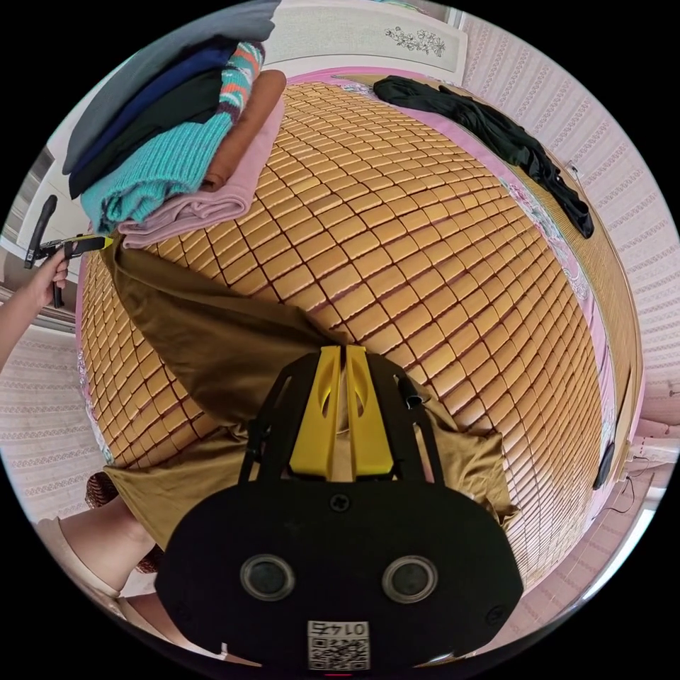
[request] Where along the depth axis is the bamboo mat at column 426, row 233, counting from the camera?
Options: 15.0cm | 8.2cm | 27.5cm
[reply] 27.5cm
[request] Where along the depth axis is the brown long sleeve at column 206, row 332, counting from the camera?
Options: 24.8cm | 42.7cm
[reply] 24.8cm
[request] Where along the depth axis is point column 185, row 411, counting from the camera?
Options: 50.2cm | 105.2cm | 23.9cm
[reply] 23.9cm
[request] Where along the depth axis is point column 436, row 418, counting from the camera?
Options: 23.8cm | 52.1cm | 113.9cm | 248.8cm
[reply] 23.8cm
